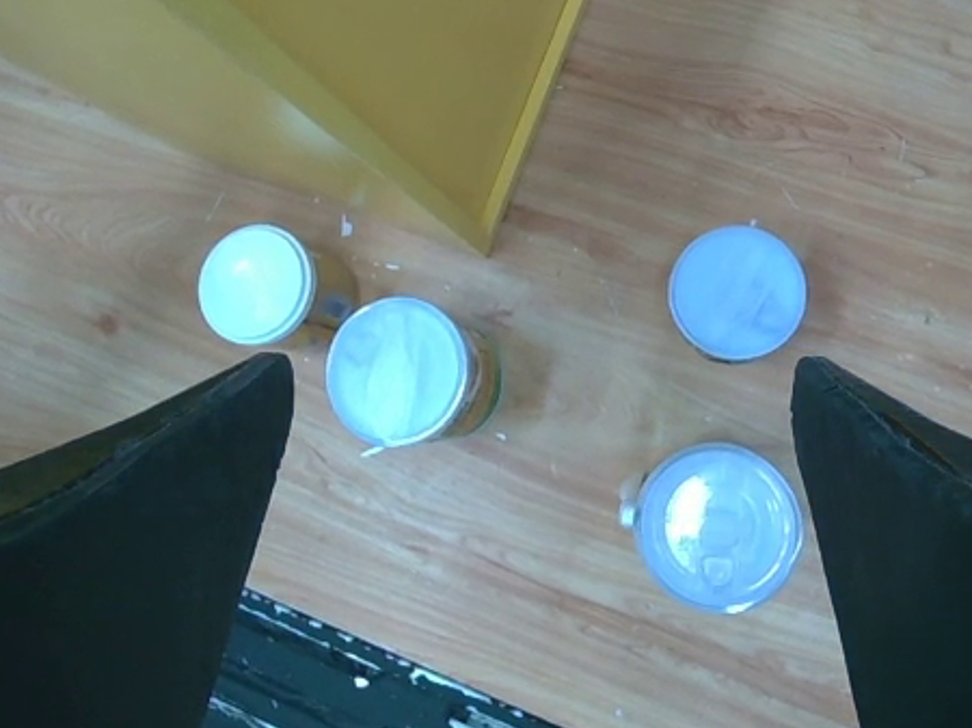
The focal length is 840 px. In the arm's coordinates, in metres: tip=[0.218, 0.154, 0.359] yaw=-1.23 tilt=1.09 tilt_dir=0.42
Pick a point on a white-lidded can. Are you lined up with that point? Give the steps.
White-lidded can: pixel (266, 290)
Where the gripper would land if lowered vertically: (653, 433)
Gap right in the picture: about -0.204 m
Gap up in the picture: about 0.075 m
Picture right, in the arm's axes = (cos(yaw), sin(yaw)) = (cos(-1.23), sin(-1.23)) = (0.334, -0.942)
Picture up, in the arm's axes = (-sin(yaw), cos(yaw)) = (0.942, 0.334)
Move = gap right * picture right + gap up * picture up = -0.204 * (0.334, -0.942) + 0.075 * (0.942, 0.334) = (0.003, 0.217) m
Goal = tip + move = (0.218, 0.154) + (0.003, 0.217) = (0.221, 0.371) m
Length of the move = sqrt(0.003^2 + 0.217^2) = 0.217 m
Lined up (within 0.02 m)? 0.217 >= 0.02, so no
